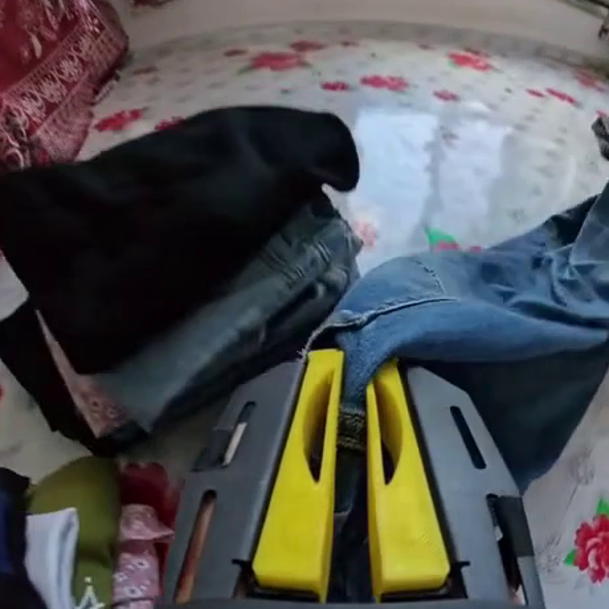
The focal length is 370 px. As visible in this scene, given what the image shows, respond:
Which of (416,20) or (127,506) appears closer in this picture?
(127,506)

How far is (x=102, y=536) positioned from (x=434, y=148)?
2.921 feet

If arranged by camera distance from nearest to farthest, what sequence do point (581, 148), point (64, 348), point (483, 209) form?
point (64, 348), point (483, 209), point (581, 148)

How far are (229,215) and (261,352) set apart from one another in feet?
0.461

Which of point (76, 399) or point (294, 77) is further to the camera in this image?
point (294, 77)

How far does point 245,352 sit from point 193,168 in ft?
0.638

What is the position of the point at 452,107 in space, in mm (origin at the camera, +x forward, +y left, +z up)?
(937, -398, 574)

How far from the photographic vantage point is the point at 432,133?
2.720 feet

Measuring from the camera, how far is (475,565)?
52 mm

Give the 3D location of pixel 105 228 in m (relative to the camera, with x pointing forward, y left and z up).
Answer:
(0.340, 0.196, 0.078)

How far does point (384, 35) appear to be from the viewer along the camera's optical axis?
1.391 metres

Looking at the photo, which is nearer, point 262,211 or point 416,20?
point 262,211

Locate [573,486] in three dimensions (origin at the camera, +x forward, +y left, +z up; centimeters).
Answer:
(32.9, -31.7, -21.0)

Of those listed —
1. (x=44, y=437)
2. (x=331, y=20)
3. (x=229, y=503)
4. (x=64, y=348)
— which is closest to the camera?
(x=229, y=503)

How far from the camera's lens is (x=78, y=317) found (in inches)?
11.38

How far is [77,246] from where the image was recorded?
331 mm

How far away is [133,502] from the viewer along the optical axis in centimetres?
35.0

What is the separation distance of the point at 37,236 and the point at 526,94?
1450mm

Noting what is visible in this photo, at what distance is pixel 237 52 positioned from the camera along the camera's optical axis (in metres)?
1.250

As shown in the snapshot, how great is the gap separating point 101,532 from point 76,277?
0.728ft

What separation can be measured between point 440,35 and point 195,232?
1799 millimetres

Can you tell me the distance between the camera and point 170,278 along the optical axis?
0.319m

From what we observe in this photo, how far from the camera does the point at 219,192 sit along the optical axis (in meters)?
0.336
